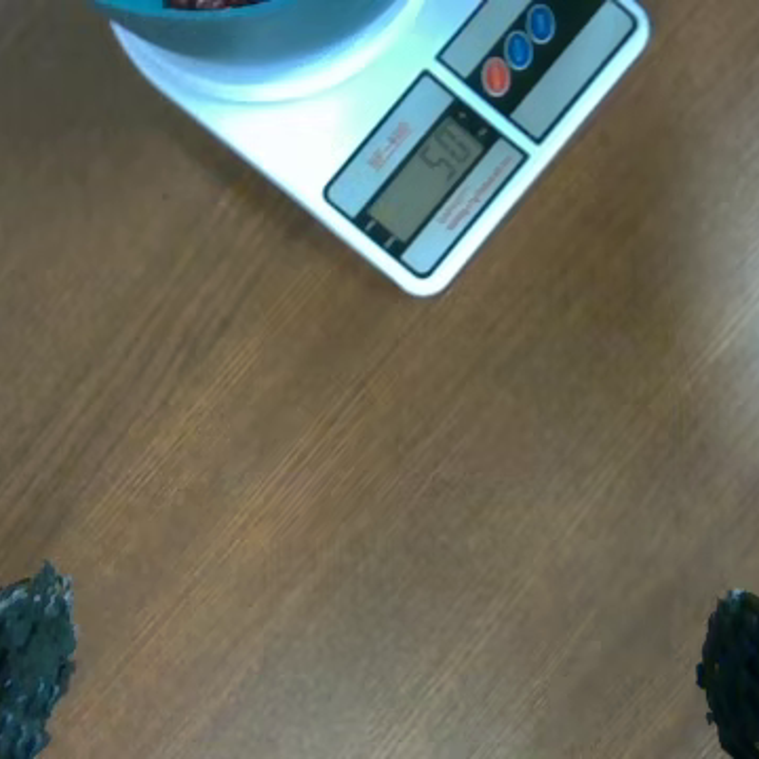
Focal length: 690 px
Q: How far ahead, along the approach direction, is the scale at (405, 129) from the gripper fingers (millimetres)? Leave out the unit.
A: 226
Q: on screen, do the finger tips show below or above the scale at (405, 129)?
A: Below.
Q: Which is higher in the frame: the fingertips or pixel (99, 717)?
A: The fingertips.
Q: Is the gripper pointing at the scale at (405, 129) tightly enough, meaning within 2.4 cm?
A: No.
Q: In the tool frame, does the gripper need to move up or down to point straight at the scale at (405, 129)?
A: up
